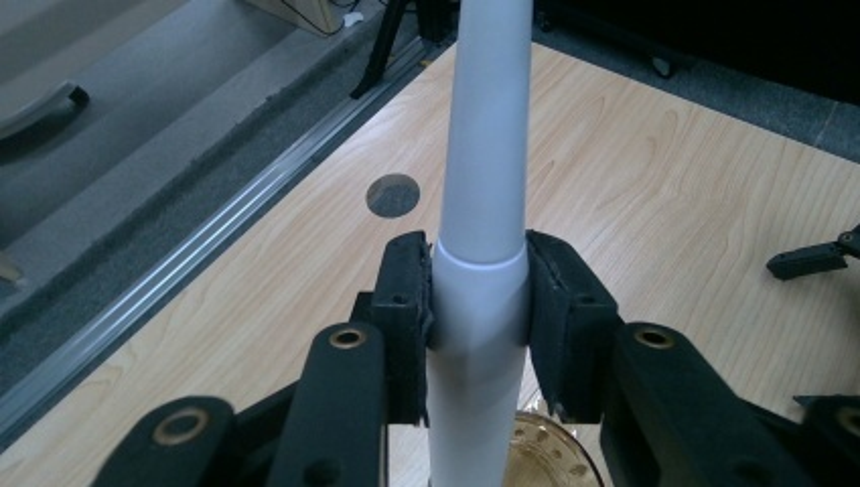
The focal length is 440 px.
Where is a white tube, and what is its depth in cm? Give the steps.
Position in the image: (475, 358)
Endpoints: (438, 241), (523, 245)
Apparent size = sqrt((523 - 438)^2 + (245 - 241)^2) = 85 px
True size ≈ 1.7 cm
Depth = focal length * true size / apparent size = 440 * 1.7 / 85 = 8.8 cm
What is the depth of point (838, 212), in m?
0.344
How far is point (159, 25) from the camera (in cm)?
161.5
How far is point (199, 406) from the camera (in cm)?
6.1
